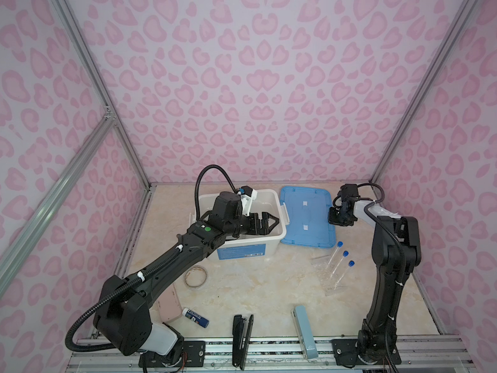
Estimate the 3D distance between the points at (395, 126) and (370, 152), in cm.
14.8
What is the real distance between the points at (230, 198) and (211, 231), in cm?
9.7
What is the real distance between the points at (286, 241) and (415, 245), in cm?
49.2
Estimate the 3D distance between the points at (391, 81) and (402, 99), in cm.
9.5
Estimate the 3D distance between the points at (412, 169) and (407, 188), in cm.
8.2
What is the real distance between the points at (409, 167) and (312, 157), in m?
0.404
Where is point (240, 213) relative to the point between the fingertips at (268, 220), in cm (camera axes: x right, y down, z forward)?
-9.2, -2.5, -4.3
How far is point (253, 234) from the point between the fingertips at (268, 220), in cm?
11.1
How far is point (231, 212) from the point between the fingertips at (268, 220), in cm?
19.6
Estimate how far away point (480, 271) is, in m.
0.719
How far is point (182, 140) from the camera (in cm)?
107.5
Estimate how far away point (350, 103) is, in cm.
95.1
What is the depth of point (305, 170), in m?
1.213
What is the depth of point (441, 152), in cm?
84.4
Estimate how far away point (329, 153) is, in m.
1.135
